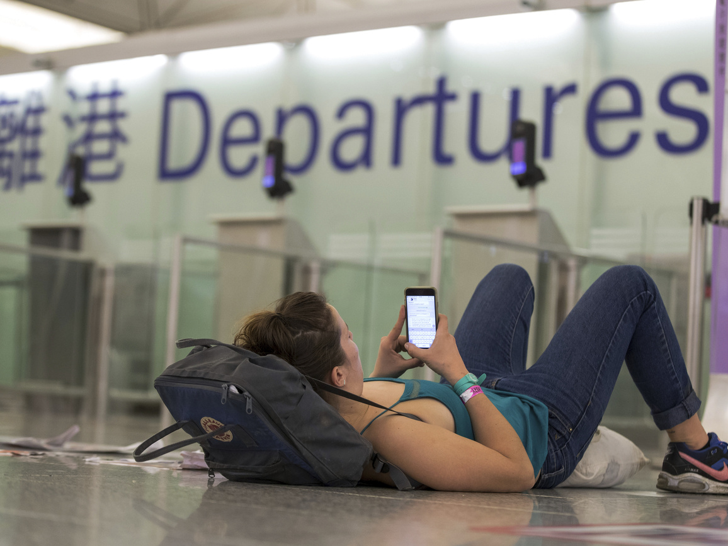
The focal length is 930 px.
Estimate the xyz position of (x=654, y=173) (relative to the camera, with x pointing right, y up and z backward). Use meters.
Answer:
(2.02, 0.69, -6.44)

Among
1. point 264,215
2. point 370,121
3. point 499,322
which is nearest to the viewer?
point 499,322

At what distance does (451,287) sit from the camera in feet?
13.8

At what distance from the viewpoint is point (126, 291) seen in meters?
6.96

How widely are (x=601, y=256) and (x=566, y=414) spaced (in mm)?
2973

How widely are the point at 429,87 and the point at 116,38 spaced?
10.4 feet

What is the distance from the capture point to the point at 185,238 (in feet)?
17.6

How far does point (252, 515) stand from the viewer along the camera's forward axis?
148 centimetres

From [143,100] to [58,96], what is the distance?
107 centimetres

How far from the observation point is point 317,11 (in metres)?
7.66

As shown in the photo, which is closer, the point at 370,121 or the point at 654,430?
the point at 654,430

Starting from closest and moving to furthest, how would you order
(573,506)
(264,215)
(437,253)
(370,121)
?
(573,506) < (437,253) < (264,215) < (370,121)

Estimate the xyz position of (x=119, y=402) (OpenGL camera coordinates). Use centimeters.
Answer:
(-176, -93, -669)

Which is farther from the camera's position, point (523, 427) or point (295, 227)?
point (295, 227)

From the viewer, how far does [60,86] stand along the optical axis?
8953mm

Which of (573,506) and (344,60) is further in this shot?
(344,60)

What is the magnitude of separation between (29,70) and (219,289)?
4.50 meters

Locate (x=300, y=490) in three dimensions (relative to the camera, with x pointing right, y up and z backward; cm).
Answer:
(-13, -43, -182)

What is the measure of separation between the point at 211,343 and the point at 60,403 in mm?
5361

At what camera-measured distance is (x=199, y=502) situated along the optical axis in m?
1.63

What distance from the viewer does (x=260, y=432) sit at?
1765mm

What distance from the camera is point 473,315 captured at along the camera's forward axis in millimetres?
2361

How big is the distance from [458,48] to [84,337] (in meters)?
3.59
